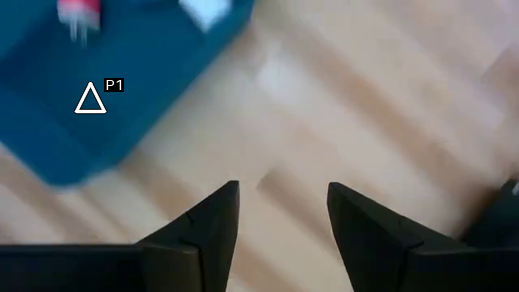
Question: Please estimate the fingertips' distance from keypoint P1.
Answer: The Euclidean distance from the gripper fingertips to keypoint P1 is 10.6in.

